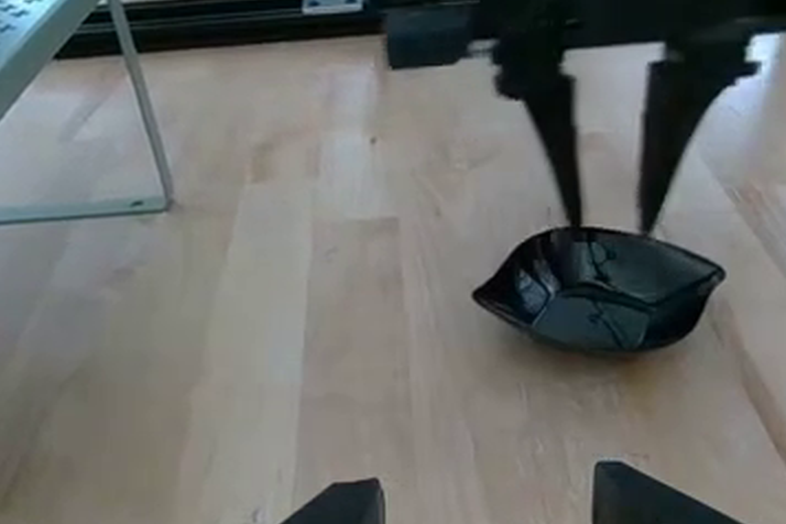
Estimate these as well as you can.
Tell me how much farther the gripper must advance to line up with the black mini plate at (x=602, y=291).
~19.3 cm

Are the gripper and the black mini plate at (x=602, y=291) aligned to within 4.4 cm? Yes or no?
No

